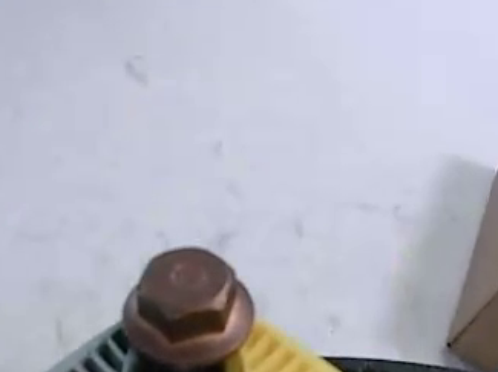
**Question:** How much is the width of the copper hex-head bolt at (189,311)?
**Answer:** 2.0cm

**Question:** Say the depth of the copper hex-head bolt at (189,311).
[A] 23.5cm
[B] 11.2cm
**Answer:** B

